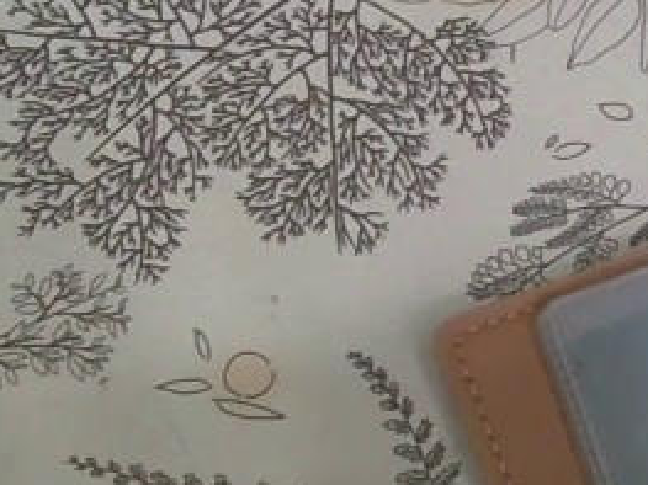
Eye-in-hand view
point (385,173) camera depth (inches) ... 6
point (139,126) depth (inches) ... 6
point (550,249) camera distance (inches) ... 6
